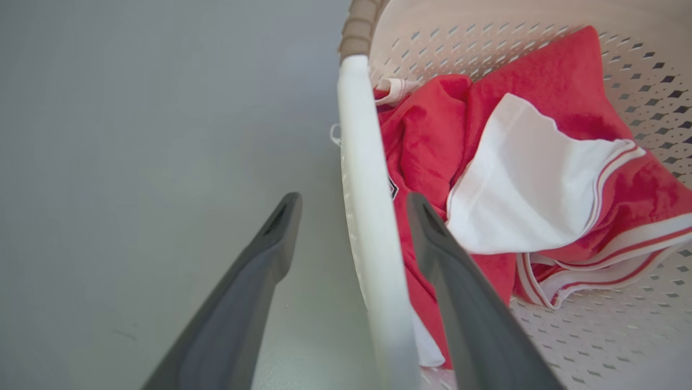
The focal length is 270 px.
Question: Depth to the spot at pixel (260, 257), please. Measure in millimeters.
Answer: Approx. 72 millimetres

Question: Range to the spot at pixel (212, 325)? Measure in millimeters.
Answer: Approx. 56 millimetres

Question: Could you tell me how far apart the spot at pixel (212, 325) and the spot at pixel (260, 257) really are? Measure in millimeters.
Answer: Approx. 20 millimetres

